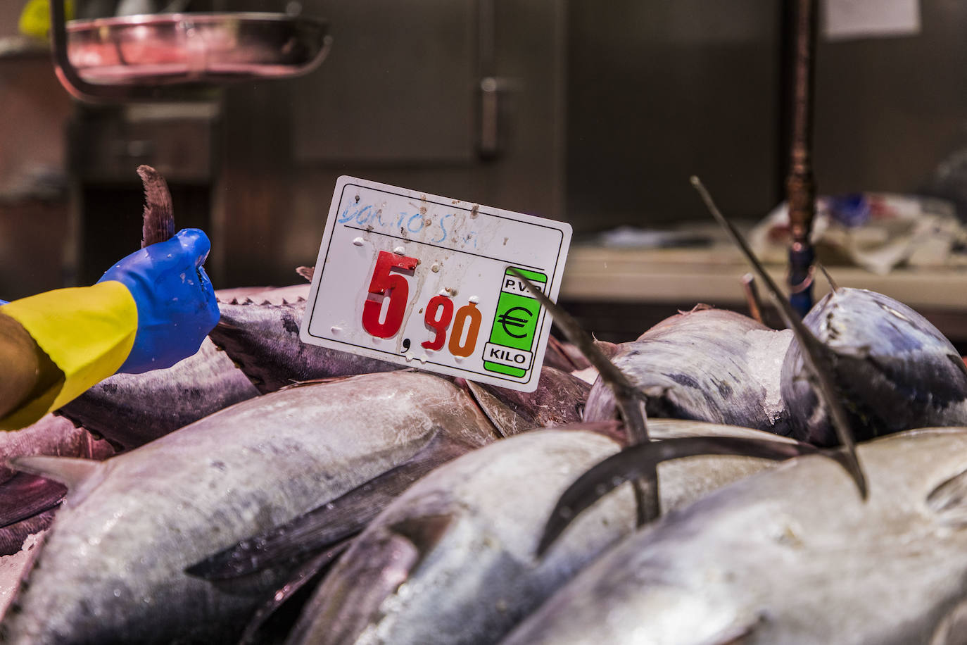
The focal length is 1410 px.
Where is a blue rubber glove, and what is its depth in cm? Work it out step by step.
Pixel: (167, 300)
Edge pixels: (157, 367), (181, 230)
Apparent size = √((181 − 157)² + (367 − 230)²) = 139 px
Physical size ≈ 9.4 cm
Depth = focal length × physical size / apparent size = 1410 × 9.4 / 139 = 95.4 cm
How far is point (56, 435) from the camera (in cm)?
105.1
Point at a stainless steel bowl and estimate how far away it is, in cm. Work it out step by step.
Pixel: (193, 46)
Edge pixels: (67, 51), (322, 44)
Apparent size = √((322 − 67)² + (51 − 44)²) = 255 px
Physical size ≈ 25.7 cm
Depth = focal length × physical size / apparent size = 1410 × 25.7 / 255 = 142.1 cm
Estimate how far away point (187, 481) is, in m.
0.796
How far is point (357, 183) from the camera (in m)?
0.930
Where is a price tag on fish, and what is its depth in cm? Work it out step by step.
Pixel: (434, 284)
Edge pixels: (318, 258), (554, 299)
Apparent size = √((554 − 318)² + (299 − 258)²) = 240 px
Physical size ≈ 15.6 cm
Depth = focal length × physical size / apparent size = 1410 × 15.6 / 240 = 91.7 cm
